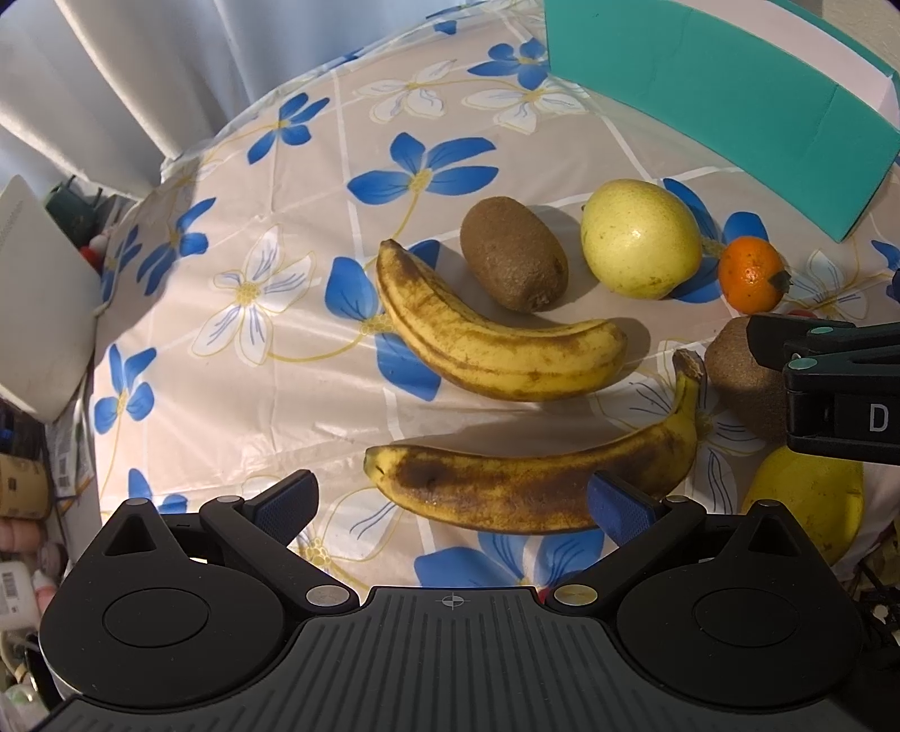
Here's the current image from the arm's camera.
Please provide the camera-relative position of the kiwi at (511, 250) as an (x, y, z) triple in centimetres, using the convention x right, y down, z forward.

(2.9, -5.8, 19.5)

